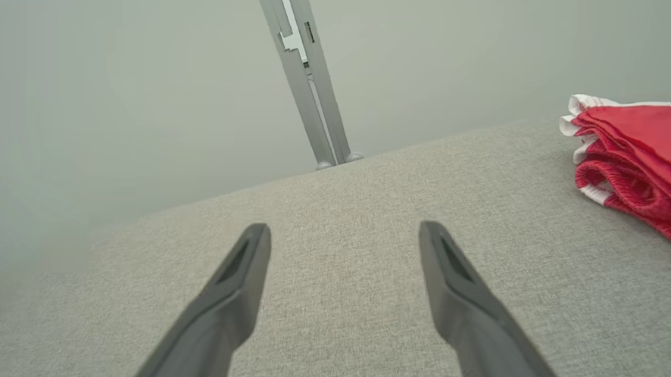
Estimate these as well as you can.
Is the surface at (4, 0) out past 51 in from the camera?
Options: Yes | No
No

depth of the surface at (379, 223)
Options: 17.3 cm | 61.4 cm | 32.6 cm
32.6 cm

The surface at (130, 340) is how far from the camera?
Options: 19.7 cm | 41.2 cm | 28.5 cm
28.5 cm

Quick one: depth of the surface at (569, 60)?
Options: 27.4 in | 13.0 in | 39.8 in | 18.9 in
27.4 in

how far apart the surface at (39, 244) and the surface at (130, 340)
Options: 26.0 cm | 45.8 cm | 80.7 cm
80.7 cm

